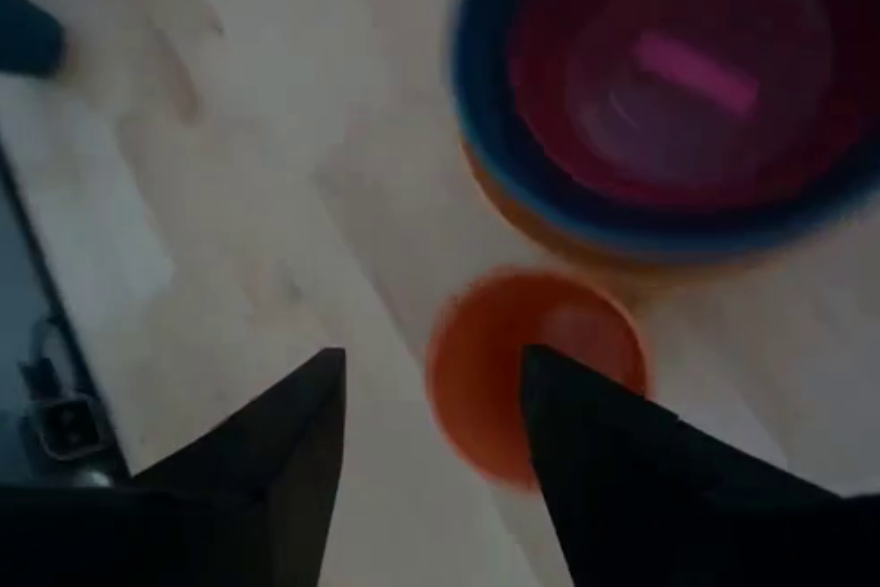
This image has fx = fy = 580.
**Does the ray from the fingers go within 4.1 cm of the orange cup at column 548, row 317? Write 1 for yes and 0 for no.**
0

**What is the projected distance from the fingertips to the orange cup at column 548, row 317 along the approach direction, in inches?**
Roughly 6.5 in

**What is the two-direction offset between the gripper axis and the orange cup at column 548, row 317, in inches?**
Right 2.9 in, down 2.7 in

